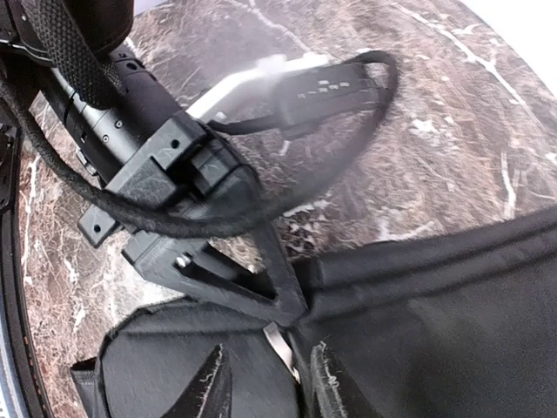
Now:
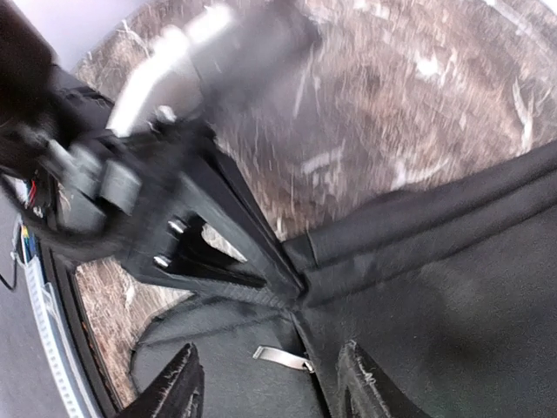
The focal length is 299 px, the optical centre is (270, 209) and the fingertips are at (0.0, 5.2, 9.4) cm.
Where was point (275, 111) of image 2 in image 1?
[262, 146]
